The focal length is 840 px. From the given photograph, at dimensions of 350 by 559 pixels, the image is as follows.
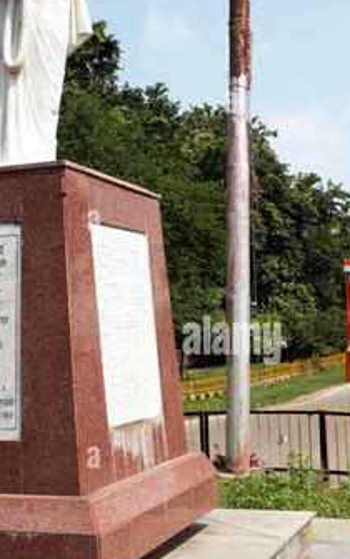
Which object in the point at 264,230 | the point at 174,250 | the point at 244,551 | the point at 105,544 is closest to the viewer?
the point at 105,544

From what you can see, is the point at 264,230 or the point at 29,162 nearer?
the point at 29,162

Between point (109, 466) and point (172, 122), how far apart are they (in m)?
40.3

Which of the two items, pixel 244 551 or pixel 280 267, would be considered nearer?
pixel 244 551

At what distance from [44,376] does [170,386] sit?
1.35 m

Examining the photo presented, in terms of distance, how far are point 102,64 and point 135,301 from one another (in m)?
35.4

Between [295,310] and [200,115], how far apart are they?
573 inches

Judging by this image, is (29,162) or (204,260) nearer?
(29,162)

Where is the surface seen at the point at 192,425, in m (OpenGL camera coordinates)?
(0.37, -3.14, -17.89)

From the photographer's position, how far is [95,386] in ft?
15.1

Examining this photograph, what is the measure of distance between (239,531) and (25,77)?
3228mm

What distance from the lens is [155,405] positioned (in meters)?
5.40

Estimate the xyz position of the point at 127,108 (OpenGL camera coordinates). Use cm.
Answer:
(-212, 769, -3982)

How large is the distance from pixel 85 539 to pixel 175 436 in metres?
1.60

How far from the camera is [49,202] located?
4640 millimetres

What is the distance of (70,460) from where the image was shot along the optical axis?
4347mm

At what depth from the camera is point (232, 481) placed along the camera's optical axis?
26.4ft

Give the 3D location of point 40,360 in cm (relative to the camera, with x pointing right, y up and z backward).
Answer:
(-71, -43, -452)

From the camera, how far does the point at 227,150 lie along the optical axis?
30.3ft

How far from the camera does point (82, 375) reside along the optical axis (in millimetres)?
4495

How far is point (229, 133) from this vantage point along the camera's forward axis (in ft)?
30.1

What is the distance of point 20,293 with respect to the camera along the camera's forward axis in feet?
15.2

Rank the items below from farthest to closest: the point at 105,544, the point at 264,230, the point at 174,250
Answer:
the point at 264,230 → the point at 174,250 → the point at 105,544
